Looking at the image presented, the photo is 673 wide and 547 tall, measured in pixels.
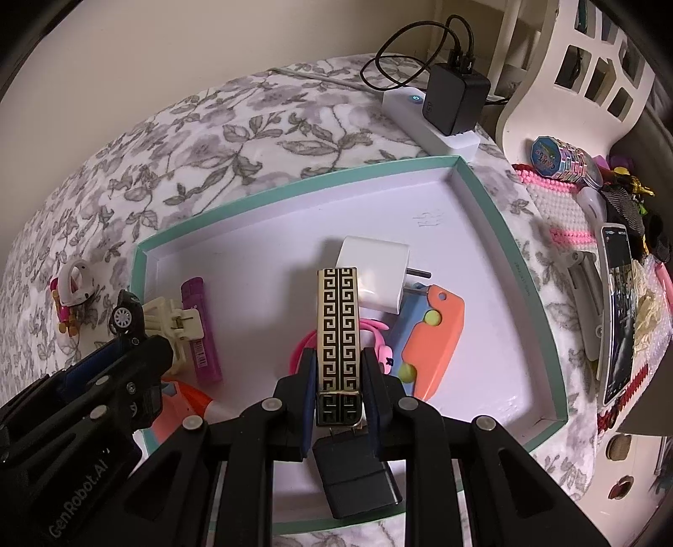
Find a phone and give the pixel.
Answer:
(616, 312)

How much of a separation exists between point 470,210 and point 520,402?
16.0cm

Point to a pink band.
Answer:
(296, 355)

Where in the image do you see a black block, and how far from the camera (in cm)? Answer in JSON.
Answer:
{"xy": [358, 480], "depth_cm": 11.2}

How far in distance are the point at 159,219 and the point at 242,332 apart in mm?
160

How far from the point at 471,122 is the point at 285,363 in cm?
25.7

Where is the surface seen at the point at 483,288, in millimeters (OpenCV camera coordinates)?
(112, 0, 172)

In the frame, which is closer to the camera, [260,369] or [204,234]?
[260,369]

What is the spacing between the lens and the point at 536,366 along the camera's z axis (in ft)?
0.47

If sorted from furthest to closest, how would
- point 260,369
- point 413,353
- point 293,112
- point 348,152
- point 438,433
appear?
1. point 293,112
2. point 348,152
3. point 260,369
4. point 413,353
5. point 438,433

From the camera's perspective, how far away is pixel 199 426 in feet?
0.21

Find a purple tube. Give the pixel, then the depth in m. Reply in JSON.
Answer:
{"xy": [208, 359], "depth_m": 0.158}

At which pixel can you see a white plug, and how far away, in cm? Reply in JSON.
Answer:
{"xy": [379, 269], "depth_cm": 14.9}

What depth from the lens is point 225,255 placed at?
193 millimetres

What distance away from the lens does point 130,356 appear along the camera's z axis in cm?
8.4

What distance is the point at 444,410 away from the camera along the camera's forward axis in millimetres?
147

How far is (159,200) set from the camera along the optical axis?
224 mm

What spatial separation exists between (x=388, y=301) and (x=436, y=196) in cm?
11.8

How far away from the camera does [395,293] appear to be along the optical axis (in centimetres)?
14.2

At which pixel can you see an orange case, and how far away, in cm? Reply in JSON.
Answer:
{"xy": [433, 337], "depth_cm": 14.4}

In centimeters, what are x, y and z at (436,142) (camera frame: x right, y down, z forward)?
(9.5, -13.8, 20.2)

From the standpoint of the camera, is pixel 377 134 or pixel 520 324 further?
pixel 377 134

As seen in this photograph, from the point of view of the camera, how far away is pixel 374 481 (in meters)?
0.11
